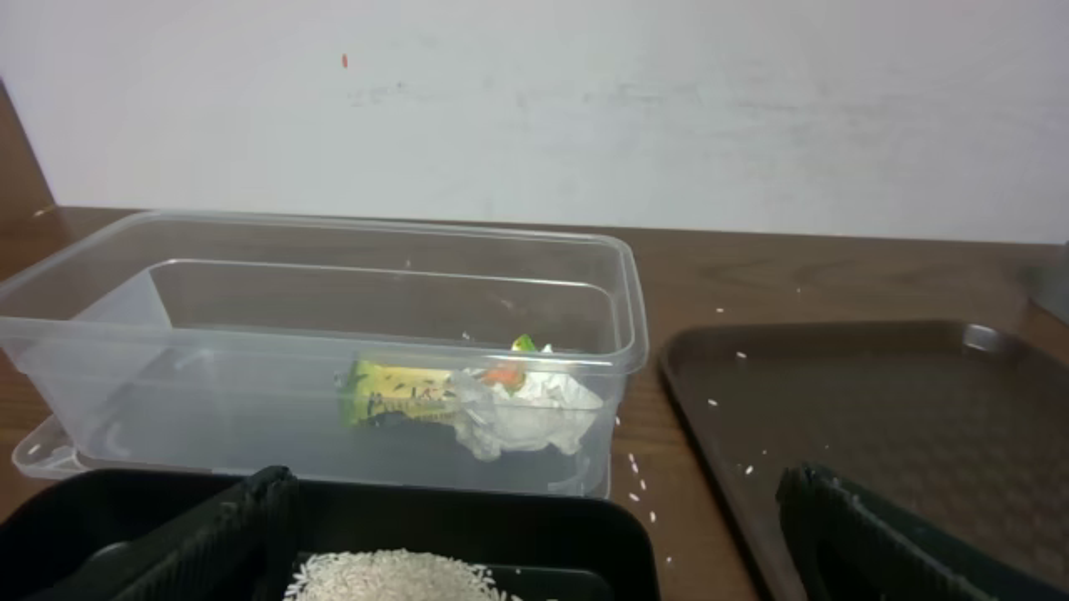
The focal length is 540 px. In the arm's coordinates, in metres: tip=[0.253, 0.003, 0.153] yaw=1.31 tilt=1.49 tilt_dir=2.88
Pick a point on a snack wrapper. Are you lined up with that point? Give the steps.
Snack wrapper: pixel (403, 393)
Spot straight below the gripper: below the picture
Error right in the picture ≈ -0.057 m
Error up in the picture ≈ 0.129 m
Picture right, in the arm's axes = (cos(yaw), sin(yaw)) = (cos(1.31), sin(1.31)) = (0.258, 0.966)
Picture up, in the arm's axes = (-sin(yaw), cos(yaw)) = (-0.966, 0.258)
Move = error right * picture right + error up * picture up = -0.057 * (0.258, 0.966) + 0.129 * (-0.966, 0.258) = (-0.139, -0.022) m
New position = tip + move = (0.253, 0.003) + (-0.139, -0.022) = (0.114, -0.019) m
Distance to move = sqrt((-0.139)^2 + (-0.022)^2) = 0.141 m
Lined up (within 0.02 m)? 0.141 >= 0.02, so no
